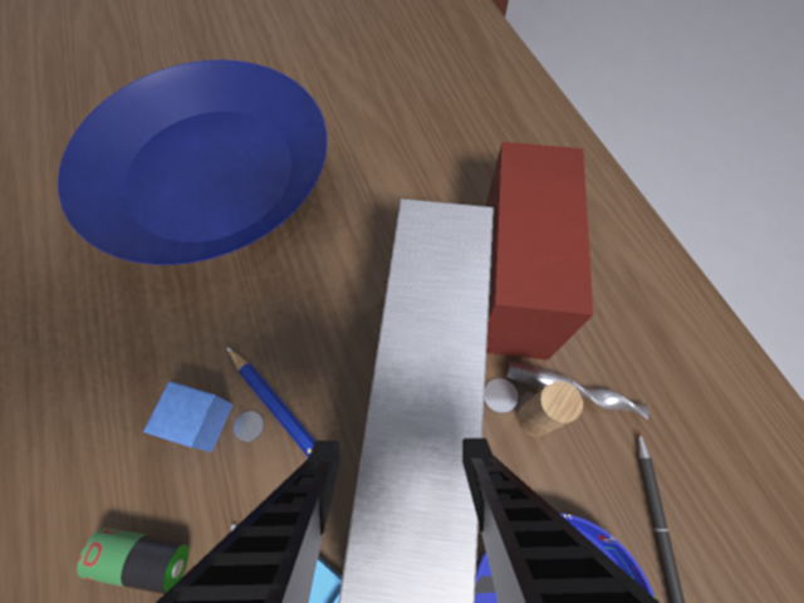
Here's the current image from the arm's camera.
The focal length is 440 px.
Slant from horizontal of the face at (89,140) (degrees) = 39
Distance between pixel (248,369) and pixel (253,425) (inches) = 1.5
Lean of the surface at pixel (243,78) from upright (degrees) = 52
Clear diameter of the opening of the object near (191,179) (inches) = 8.4
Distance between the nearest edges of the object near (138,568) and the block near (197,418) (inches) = 2.0
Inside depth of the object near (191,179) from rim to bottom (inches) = 1.0
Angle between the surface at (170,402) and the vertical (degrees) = 90
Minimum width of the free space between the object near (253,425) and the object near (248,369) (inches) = 0.3
